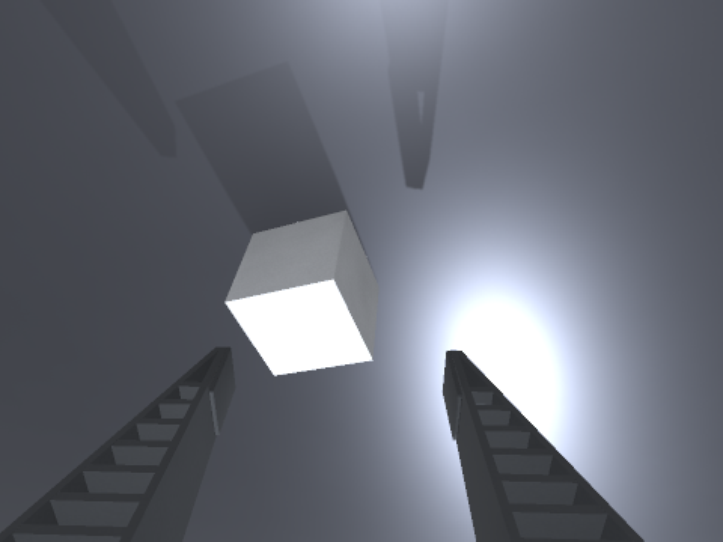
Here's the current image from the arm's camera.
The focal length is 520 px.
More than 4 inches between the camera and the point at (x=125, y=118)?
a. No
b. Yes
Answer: b
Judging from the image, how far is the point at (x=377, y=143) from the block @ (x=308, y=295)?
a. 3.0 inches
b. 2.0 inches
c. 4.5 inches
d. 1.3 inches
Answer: b
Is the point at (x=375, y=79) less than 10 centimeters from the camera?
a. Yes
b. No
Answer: b
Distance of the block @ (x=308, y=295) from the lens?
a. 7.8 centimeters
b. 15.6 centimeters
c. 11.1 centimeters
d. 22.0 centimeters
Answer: b
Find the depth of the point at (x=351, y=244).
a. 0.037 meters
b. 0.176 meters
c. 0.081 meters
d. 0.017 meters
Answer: b
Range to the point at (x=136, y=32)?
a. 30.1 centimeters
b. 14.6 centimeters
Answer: b
